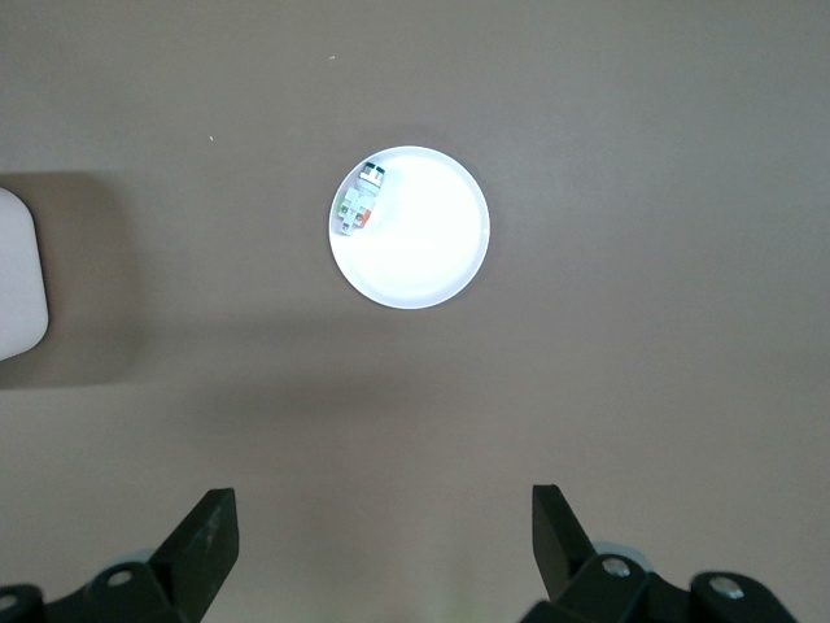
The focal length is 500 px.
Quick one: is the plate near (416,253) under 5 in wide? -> no
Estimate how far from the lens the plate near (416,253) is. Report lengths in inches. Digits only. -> 23.3
